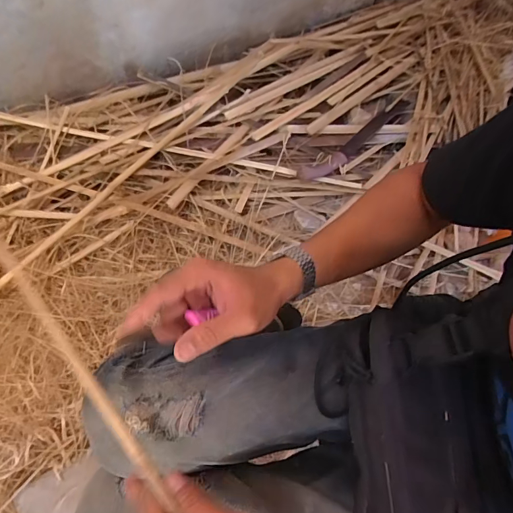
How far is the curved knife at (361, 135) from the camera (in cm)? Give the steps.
Edge pixels: (303, 180), (410, 104)
Actual size parallel to the image plane ≈ 32.5 cm
Apparent size = sqrt((410 - 303)^2 + (180 - 104)^2) = 131 px
Focal length ≈ 400 px
Depth = focal length * actual size / apparent size = 400 * 32.5 / 131 = 99.2 cm
